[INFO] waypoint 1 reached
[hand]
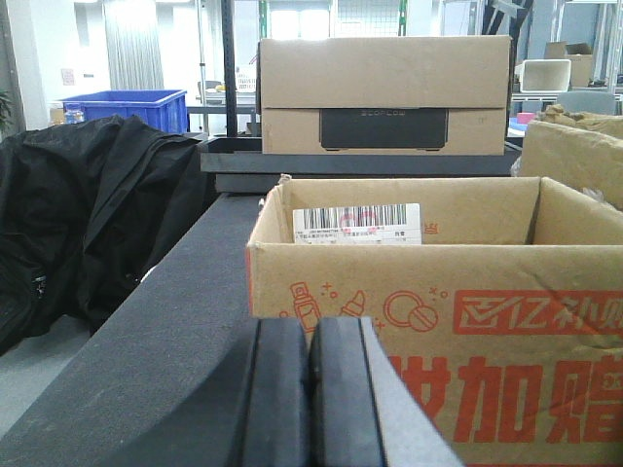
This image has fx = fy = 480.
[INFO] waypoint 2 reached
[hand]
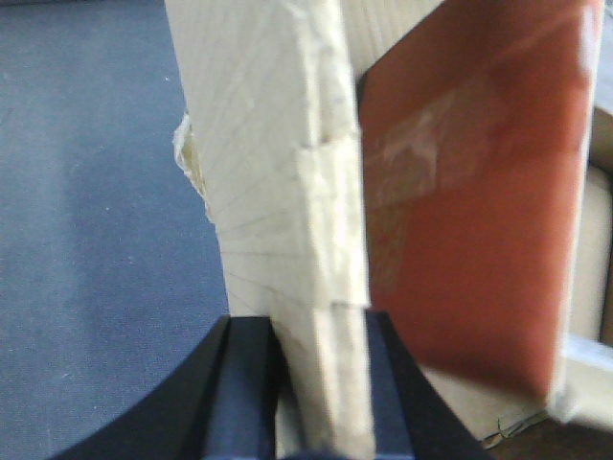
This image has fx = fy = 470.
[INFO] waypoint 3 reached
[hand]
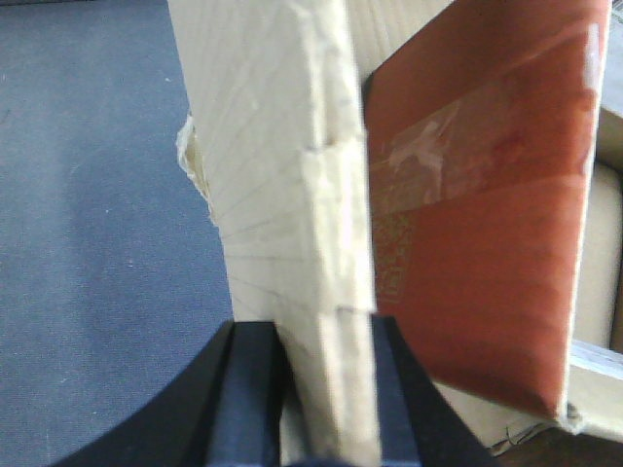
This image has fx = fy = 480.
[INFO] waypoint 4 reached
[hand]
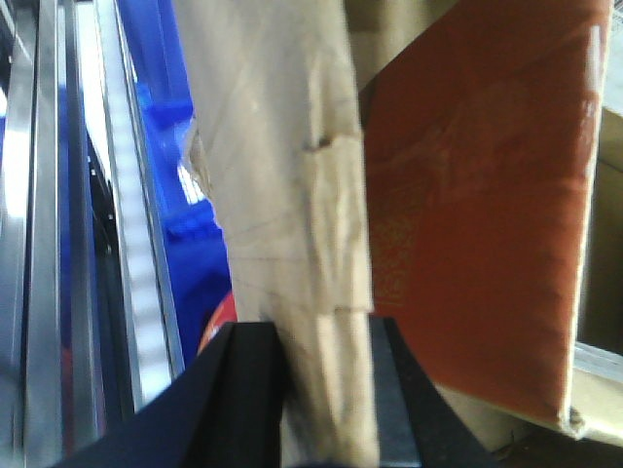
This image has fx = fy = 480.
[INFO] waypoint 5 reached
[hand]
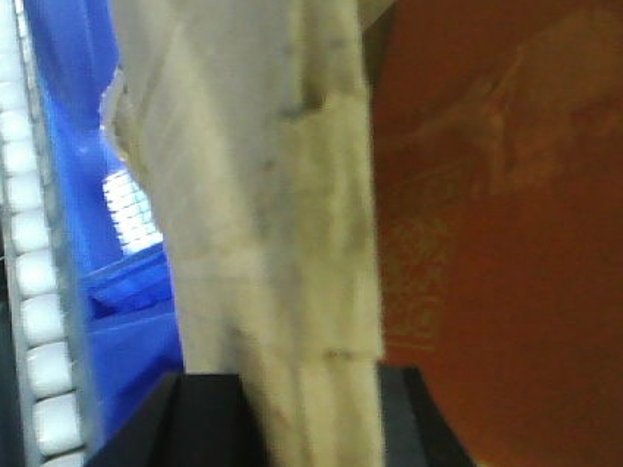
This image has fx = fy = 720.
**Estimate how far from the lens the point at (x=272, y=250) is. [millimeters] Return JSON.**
{"estimate_mm": 87}

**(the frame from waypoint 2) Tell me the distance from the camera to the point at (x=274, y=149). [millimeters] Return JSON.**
{"estimate_mm": 96}

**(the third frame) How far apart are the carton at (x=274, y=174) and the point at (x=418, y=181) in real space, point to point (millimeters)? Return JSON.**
{"estimate_mm": 116}

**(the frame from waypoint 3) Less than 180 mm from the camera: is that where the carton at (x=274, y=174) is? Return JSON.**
{"estimate": true}

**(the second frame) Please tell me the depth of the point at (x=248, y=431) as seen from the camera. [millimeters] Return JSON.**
{"estimate_mm": 72}

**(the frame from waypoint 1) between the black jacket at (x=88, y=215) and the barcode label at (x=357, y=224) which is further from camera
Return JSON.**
{"estimate": "black jacket"}

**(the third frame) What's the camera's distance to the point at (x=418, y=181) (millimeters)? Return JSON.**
{"estimate_mm": 202}

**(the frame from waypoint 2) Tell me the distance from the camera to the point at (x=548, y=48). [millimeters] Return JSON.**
{"estimate_mm": 133}

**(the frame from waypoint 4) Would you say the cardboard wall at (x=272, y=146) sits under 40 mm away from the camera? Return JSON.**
{"estimate": false}

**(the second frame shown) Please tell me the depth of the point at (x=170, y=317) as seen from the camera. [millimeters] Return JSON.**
{"estimate_mm": 500}

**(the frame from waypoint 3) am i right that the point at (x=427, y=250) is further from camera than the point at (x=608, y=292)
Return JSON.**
{"estimate": false}

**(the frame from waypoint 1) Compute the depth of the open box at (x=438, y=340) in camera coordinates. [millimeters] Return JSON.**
{"estimate_mm": 230}

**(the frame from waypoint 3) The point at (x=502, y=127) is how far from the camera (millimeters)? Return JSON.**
{"estimate_mm": 157}

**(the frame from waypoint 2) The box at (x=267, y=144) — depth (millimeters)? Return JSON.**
{"estimate_mm": 100}

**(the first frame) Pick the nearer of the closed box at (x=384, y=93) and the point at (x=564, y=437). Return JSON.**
{"estimate": "point at (x=564, y=437)"}

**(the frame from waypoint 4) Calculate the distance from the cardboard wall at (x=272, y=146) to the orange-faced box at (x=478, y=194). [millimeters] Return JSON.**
{"estimate_mm": 111}

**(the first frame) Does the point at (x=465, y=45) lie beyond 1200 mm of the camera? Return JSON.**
{"estimate": false}

